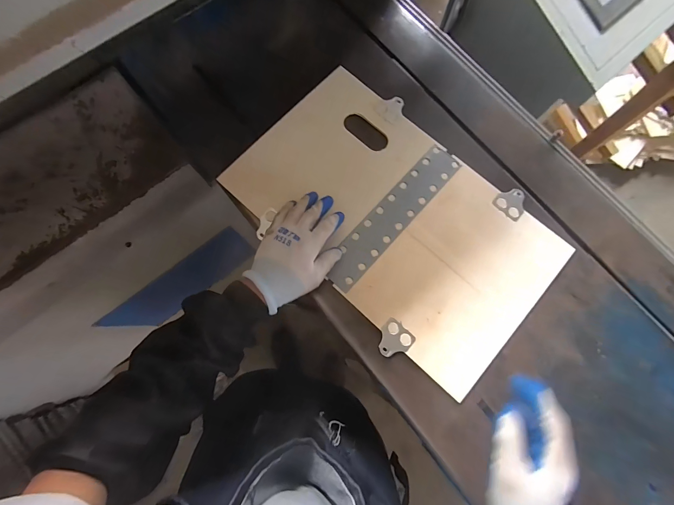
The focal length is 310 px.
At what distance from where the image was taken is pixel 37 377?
2.760 ft

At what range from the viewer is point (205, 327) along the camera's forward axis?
356mm

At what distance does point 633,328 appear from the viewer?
0.477 m

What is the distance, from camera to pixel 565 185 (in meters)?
0.517

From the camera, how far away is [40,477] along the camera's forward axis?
0.922 feet

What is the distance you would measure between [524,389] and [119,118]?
29.78 inches

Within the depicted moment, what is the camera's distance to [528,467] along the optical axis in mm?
325

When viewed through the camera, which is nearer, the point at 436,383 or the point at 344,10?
the point at 436,383

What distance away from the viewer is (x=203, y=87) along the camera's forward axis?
22.56 inches

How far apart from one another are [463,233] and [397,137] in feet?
0.658

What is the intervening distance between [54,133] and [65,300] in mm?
329

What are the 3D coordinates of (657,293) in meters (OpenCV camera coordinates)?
(0.516, 0.066, 0.494)

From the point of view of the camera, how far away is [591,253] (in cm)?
50.5

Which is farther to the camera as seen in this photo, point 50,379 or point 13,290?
point 50,379

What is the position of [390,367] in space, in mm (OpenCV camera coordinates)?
(79, 169, 455)

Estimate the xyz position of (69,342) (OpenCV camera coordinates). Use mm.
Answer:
(-705, 236, 811)

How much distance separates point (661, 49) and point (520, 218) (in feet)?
3.557

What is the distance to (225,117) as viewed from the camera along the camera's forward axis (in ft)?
1.838

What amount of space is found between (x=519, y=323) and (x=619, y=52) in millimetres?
721

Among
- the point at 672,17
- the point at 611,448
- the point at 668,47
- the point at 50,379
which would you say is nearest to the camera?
the point at 611,448

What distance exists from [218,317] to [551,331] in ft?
1.584

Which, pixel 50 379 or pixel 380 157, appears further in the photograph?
pixel 50 379

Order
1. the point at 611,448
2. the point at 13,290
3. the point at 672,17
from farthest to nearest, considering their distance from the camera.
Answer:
1. the point at 672,17
2. the point at 13,290
3. the point at 611,448
